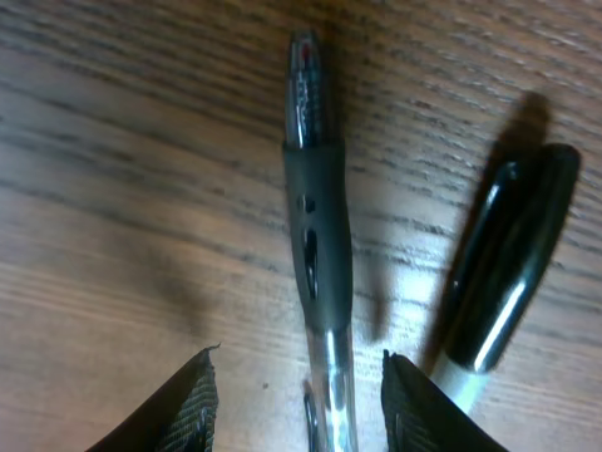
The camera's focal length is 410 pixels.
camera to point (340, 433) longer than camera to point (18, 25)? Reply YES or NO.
YES
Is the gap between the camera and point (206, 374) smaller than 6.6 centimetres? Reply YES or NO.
NO
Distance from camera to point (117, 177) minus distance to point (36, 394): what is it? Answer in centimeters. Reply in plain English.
Estimated -3.4 centimetres.
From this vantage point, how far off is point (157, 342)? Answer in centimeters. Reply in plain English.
The camera is 10.6 centimetres from point (157, 342).
